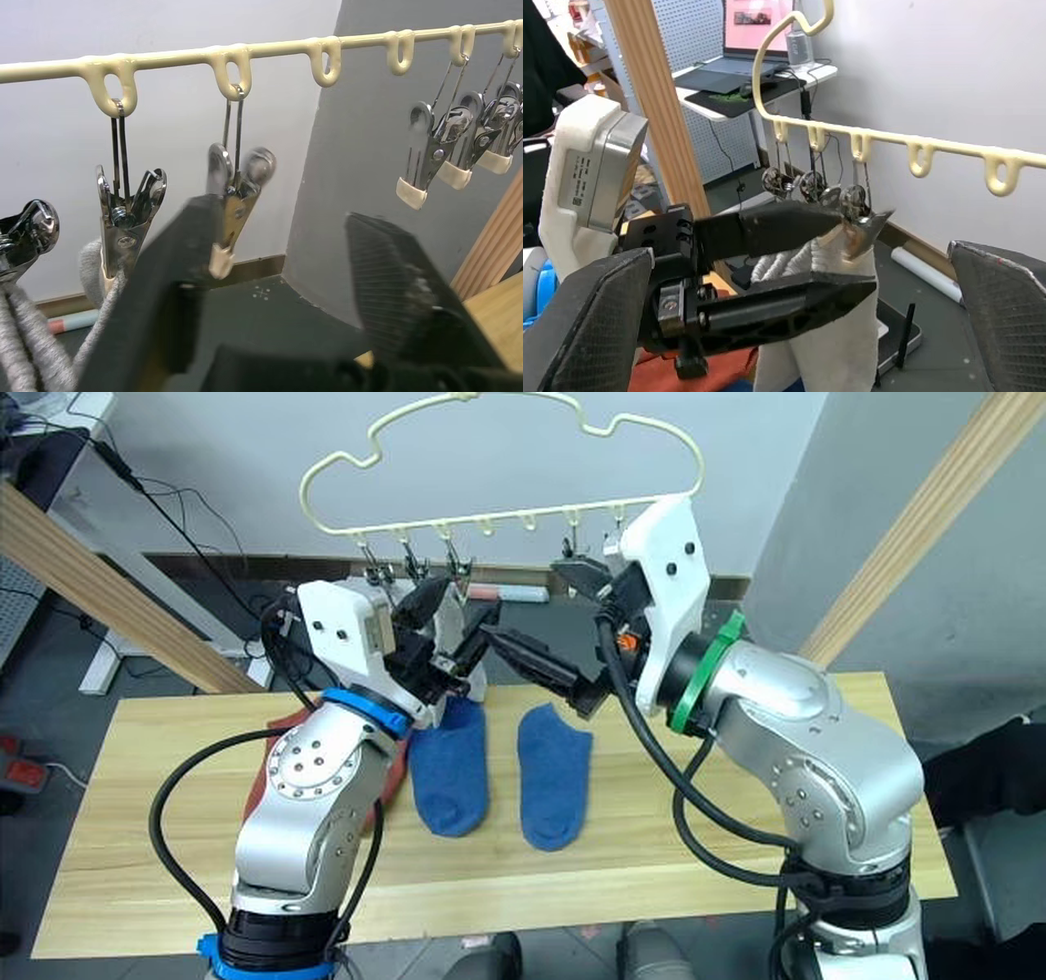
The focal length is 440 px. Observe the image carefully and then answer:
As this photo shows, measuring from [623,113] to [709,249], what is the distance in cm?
8.4

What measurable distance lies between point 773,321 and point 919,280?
3.783 ft

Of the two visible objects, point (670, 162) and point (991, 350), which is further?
point (670, 162)

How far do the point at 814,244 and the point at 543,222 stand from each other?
0.14 metres

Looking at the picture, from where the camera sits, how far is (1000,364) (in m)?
0.09

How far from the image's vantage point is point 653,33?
0.49m

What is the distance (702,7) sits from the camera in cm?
158.7

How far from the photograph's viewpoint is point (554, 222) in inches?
6.62

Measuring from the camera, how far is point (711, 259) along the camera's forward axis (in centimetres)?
22.4

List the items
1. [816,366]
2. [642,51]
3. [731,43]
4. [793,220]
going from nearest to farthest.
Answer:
[793,220] → [816,366] → [642,51] → [731,43]

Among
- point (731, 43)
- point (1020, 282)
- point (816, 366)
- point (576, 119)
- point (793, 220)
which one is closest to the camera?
point (1020, 282)

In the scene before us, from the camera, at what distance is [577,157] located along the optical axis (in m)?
0.15

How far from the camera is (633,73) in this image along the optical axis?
0.50 m

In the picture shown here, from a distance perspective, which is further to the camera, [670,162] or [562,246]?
[670,162]

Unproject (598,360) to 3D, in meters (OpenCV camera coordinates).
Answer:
(-0.031, 0.028, 0.070)

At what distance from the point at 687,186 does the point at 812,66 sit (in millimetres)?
791

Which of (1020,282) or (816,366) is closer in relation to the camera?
(1020,282)

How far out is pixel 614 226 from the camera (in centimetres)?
17.9

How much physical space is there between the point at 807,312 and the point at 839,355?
18.0 centimetres

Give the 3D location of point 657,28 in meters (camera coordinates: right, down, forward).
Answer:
(-0.146, -0.193, 0.496)

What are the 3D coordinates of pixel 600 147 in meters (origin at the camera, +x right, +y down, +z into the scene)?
(-0.066, -0.017, 0.153)

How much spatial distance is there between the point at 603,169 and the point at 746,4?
134.8cm

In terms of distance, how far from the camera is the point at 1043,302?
72mm
